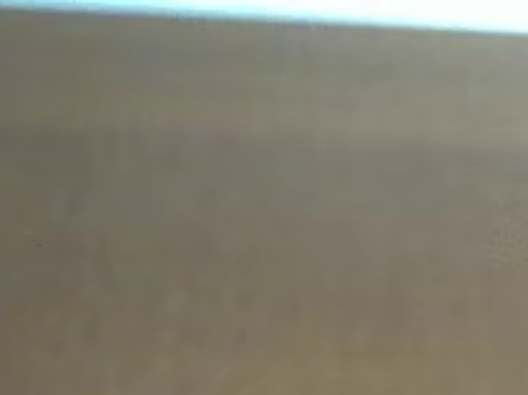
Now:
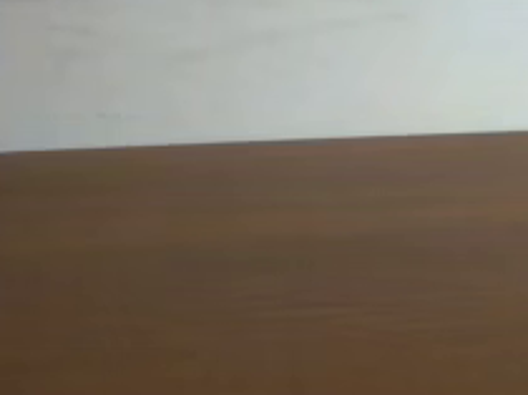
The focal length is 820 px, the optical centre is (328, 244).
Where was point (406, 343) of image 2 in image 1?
[491, 278]
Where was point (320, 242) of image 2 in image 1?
[425, 154]
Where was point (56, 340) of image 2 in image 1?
[183, 237]
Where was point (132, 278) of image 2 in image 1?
[249, 175]
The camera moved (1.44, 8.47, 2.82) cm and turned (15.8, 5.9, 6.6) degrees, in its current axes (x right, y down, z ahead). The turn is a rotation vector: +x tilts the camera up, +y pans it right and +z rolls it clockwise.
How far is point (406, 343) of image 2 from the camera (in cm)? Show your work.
Match in image 1: (491, 278)
Lens distortion: small
Corrected for the turn = (491, 278) rotated by (-15.8, -5.9, -6.6) degrees = (426, 495)
Parallax in y = 495 - 343 = 152 px
Pixels from centre = 495 - 244 = 251 px
Depth = (focal length × move down - pixels from centre × move ahead) / parallax = (820 × 8.47 - 251 × 2.82) / 152 = (6945.4 - 707.82) / 152 = 6237.58 / 152 = 41.0 cm
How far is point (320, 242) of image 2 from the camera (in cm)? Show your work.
Match in image 1: (425, 154)
Lens distortion: small
Corrected for the turn = (425, 154) rotated by (-15.8, -5.9, -6.6) degrees = (342, 376)
Parallax in y = 376 - 242 = 134 px
Pixels from centre = 376 - 244 = 132 px
Depth = (focal length × move down - pixels from centre × move ahead) / parallax = (820 × 8.47 - 132 × 2.82) / 134 = (6945.4 - 372.24) / 134 = 6573.16 / 134 = 49.1 cm
